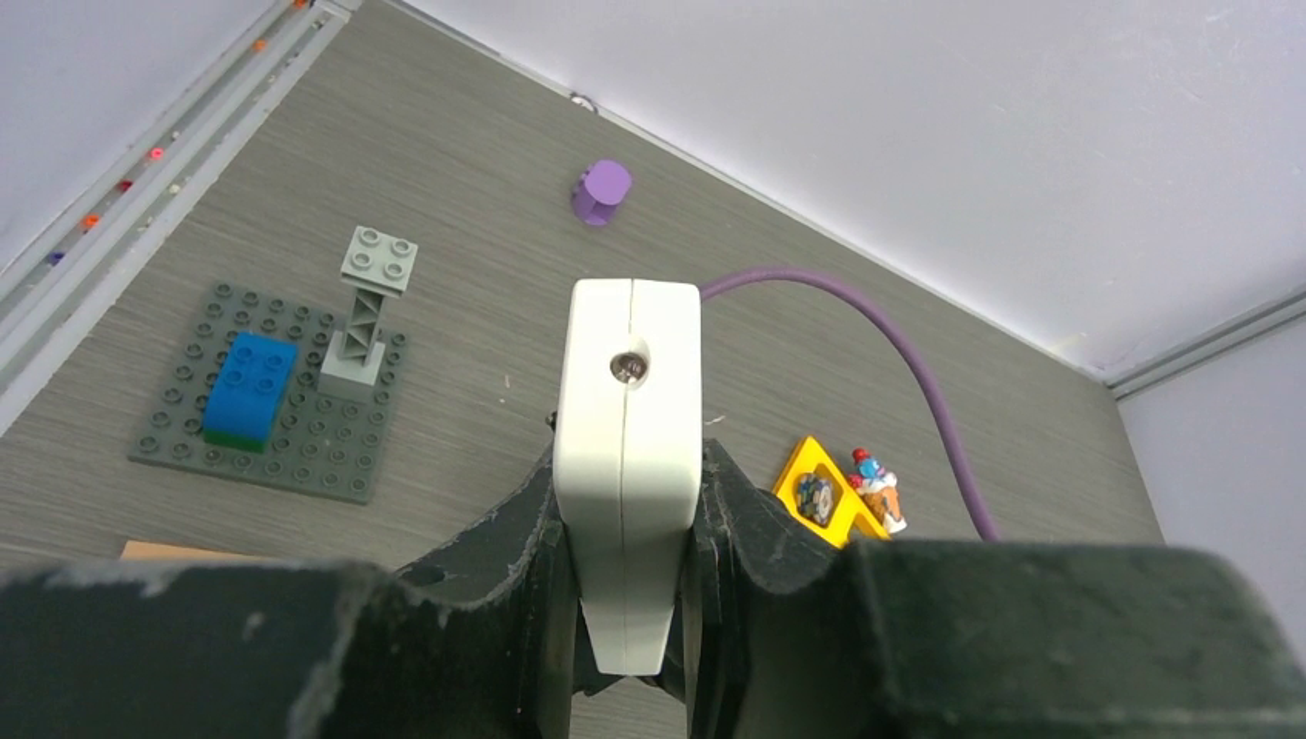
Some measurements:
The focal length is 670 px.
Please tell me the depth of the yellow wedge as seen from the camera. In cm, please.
56.5

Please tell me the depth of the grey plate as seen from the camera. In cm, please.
37.9

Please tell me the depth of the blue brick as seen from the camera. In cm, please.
37.0

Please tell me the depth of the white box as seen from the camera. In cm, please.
9.2

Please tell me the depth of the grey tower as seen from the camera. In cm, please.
37.7

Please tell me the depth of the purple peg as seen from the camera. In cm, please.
62.0

